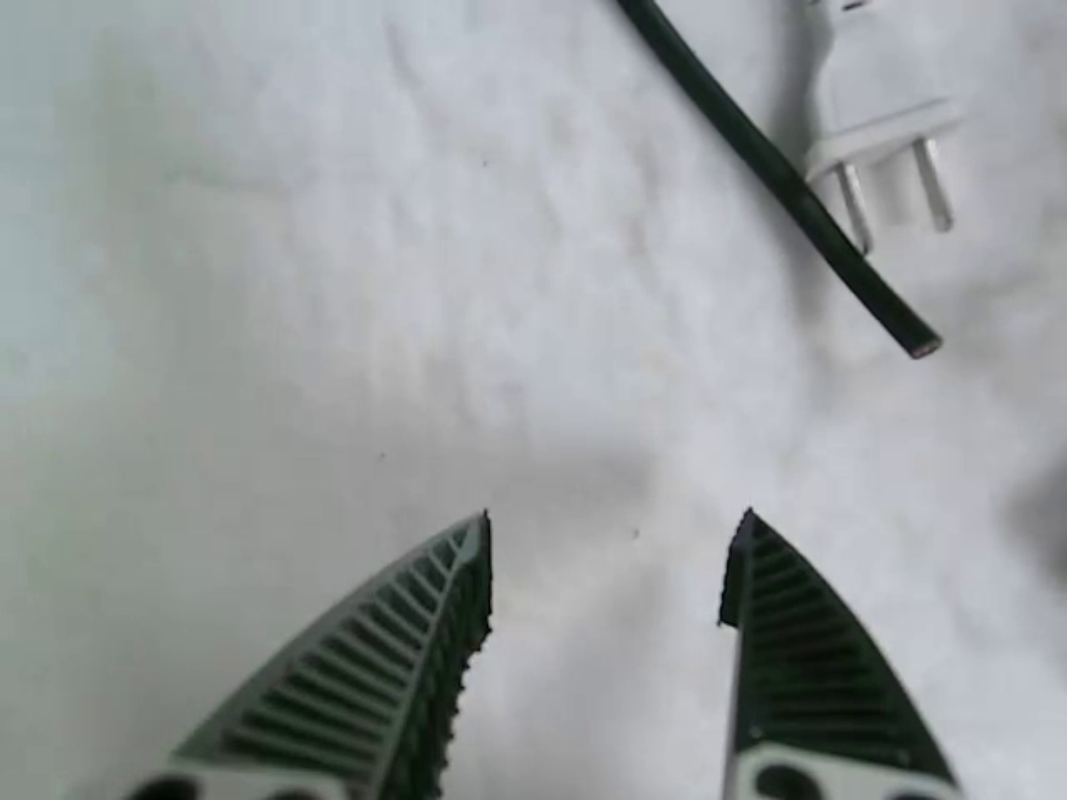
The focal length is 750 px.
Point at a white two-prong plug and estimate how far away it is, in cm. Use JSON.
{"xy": [879, 107], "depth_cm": 11.8}
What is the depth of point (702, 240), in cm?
13.4
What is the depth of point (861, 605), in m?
0.137
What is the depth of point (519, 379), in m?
0.143
